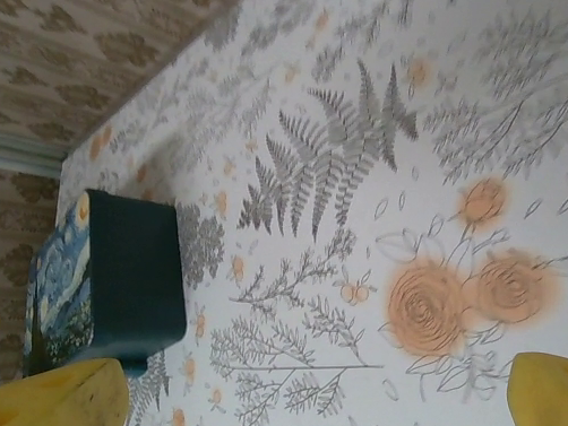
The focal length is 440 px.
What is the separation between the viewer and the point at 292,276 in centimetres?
27.8

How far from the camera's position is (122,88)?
23.50 inches

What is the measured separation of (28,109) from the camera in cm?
64.9

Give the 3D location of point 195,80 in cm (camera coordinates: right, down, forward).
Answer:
(-8.3, -12.5, 42.0)

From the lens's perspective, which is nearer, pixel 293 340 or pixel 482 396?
pixel 482 396

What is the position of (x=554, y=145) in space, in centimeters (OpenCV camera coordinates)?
(11.0, -2.8, 17.2)

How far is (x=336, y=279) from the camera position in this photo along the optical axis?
25.0 centimetres

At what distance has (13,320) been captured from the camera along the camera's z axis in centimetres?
71.4

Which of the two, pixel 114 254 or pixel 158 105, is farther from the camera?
pixel 158 105

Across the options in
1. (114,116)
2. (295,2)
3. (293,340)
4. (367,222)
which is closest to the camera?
(367,222)

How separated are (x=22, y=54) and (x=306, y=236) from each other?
451mm

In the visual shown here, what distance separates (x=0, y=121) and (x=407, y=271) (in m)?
0.695

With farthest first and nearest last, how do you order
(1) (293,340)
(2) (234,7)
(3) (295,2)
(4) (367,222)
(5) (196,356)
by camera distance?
1. (2) (234,7)
2. (5) (196,356)
3. (3) (295,2)
4. (1) (293,340)
5. (4) (367,222)

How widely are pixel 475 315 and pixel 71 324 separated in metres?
0.293

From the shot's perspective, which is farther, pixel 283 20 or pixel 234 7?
pixel 234 7

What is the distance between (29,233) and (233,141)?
560 mm

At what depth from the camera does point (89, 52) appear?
1.712ft

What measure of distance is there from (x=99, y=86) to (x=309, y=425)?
516 millimetres

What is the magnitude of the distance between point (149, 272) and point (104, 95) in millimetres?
355

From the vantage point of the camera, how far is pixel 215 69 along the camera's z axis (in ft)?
1.295

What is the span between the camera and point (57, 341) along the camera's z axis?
36.6cm

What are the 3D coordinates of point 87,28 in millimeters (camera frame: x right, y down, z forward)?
(-209, -197, 480)

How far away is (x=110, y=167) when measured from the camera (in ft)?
1.821
